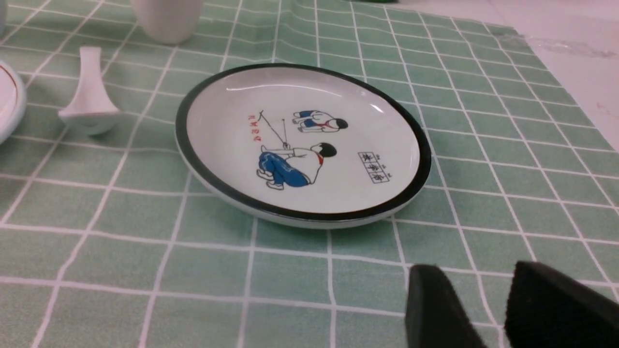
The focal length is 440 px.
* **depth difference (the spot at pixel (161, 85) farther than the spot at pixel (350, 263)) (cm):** 10.8
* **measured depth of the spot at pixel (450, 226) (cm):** 32.1
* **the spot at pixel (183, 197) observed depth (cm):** 29.2
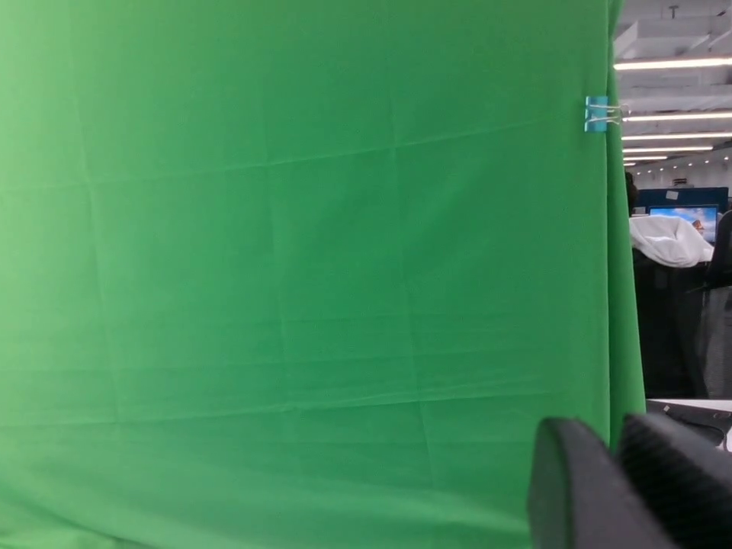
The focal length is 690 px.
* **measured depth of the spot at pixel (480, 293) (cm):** 69.2
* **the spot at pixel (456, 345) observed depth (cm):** 70.0
